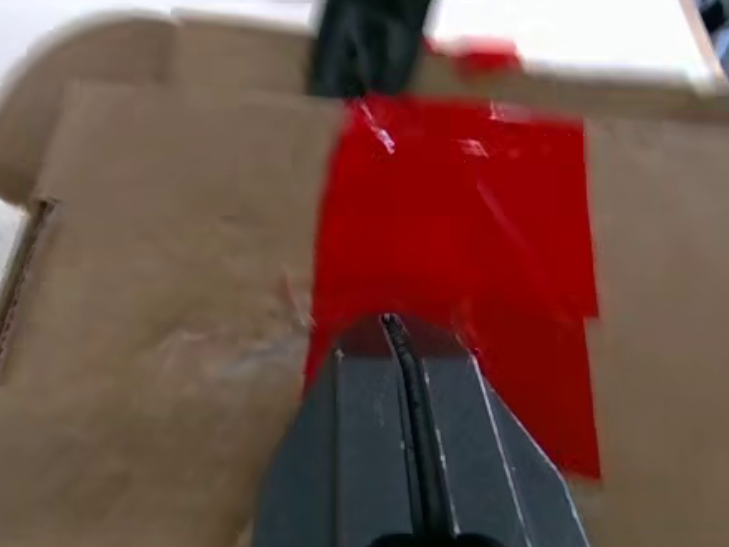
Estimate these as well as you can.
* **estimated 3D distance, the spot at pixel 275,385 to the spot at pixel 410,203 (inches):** 1.6
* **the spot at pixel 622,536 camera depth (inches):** 3.7
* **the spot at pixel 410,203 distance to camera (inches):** 4.5
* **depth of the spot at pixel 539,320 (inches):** 4.2
